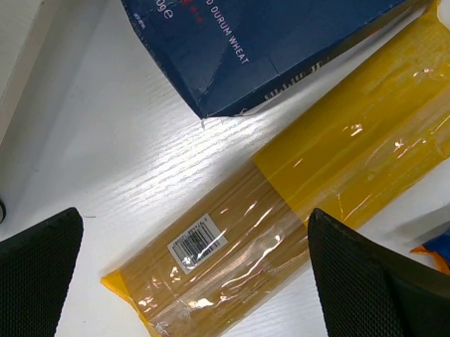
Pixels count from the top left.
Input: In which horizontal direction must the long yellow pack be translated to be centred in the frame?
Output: left
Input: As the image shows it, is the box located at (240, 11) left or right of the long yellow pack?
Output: left
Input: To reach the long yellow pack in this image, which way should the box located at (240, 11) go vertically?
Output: down
